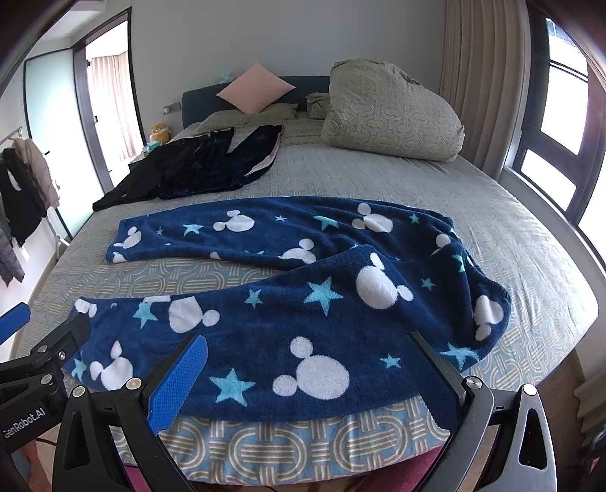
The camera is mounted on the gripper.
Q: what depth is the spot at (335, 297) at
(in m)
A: about 0.317 m
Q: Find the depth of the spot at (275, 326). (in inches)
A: about 11.6 in
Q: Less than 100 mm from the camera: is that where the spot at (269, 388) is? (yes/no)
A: no
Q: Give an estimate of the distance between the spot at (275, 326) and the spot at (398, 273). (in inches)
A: about 8.2 in
